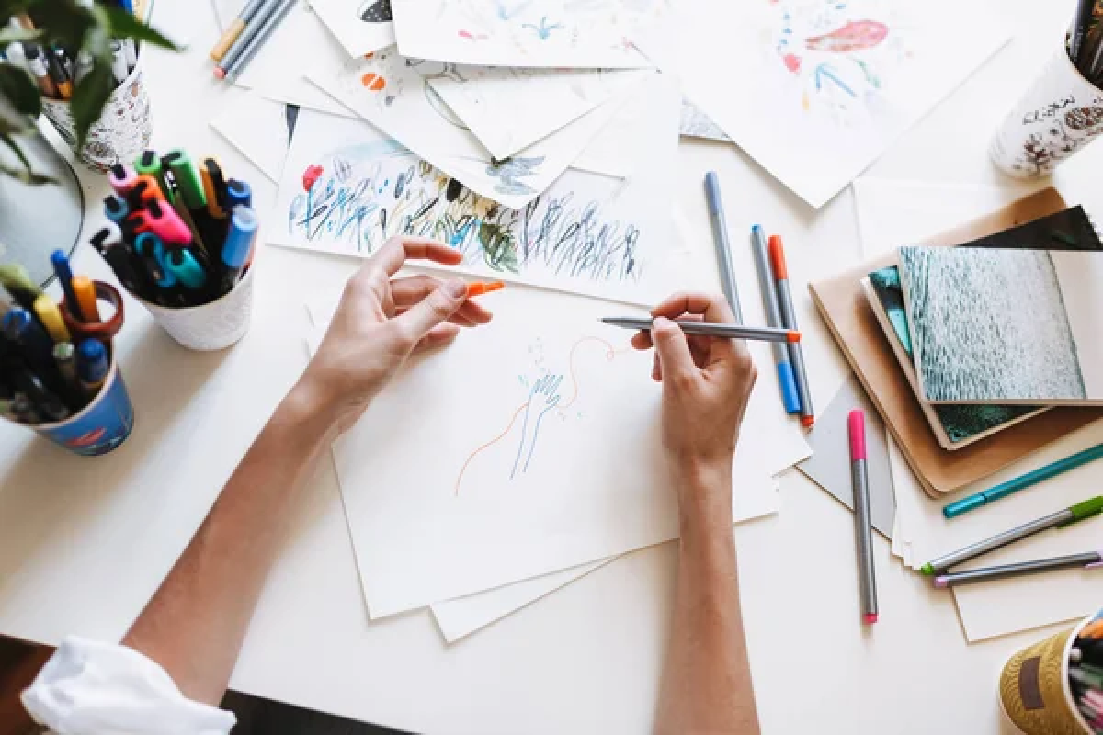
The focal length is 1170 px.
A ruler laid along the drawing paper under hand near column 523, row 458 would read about 0.324 m.
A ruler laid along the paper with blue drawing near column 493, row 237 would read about 0.311 m.
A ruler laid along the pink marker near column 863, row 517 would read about 0.158 m.
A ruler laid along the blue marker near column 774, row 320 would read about 0.147 m.
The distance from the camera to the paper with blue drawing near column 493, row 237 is 0.926 m.
